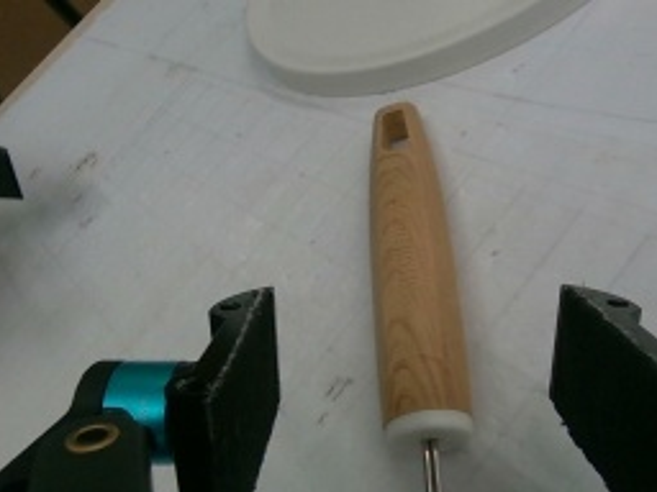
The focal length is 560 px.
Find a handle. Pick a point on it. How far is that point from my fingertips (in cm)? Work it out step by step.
Where the fingertips would meet: pixel (402, 339), depth ≈ 11.2 cm
Handle: pixel (417, 308), depth ≈ 13.9 cm
Forward = object depth - fingertip depth = 13.9 - 11.2 = 2.7 cm
Right of the fingertips ≈ 0.6 cm
Down from the fingertips ≈ -0.6 cm
Straight-line distance = √(forward² + right² + down²) = √(2.7² + 0.6² + (-0.6)²) = 2.8 cm
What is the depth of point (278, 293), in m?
0.19
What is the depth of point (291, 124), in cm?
23.9
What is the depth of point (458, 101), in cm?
19.8
